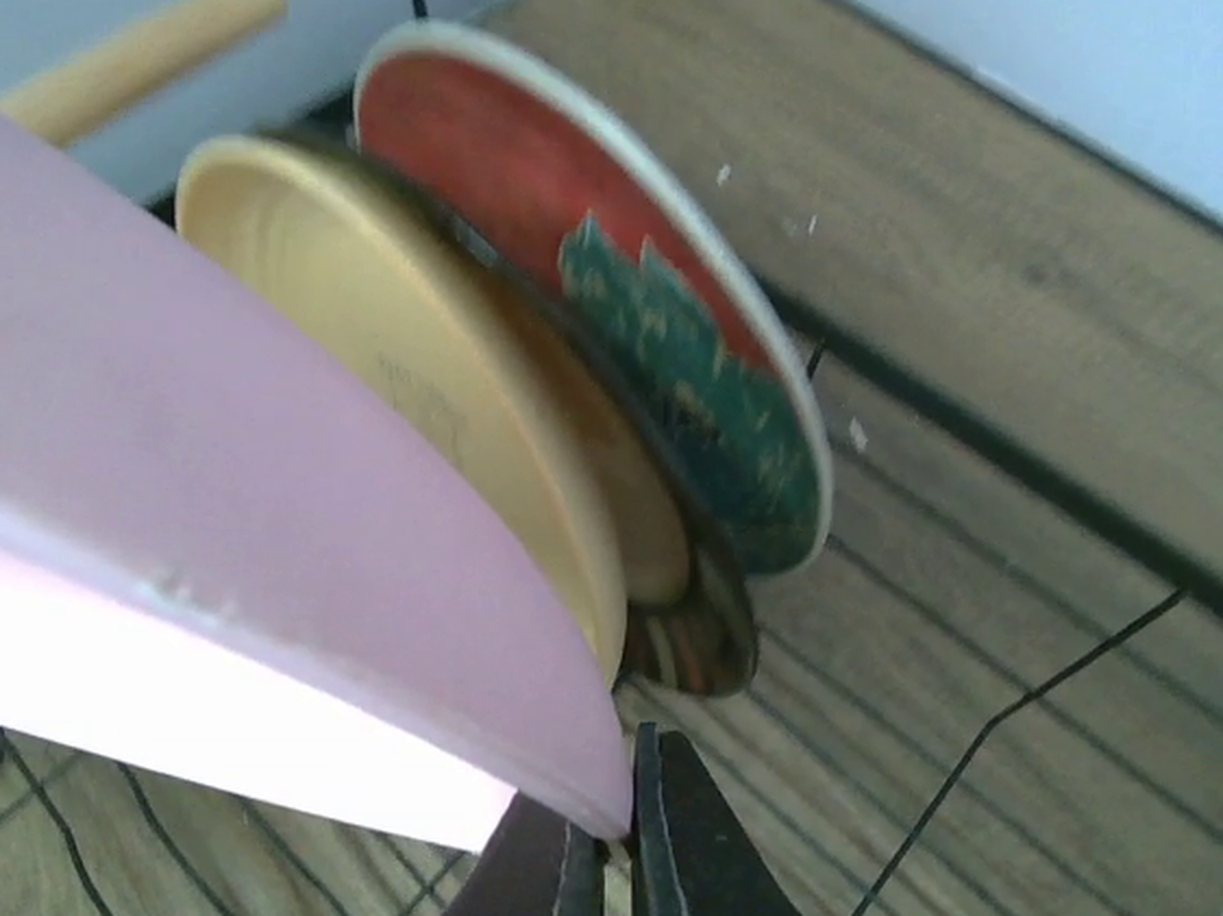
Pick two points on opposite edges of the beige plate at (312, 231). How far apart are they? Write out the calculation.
True size ≈ 14.4 cm
Edge pixels: (226, 138), (617, 546)
Size in the image = √((617 - 226)² + (546 - 138)²) = 565 px
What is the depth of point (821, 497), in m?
0.235
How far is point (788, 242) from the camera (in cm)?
46.2
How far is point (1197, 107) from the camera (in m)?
0.454
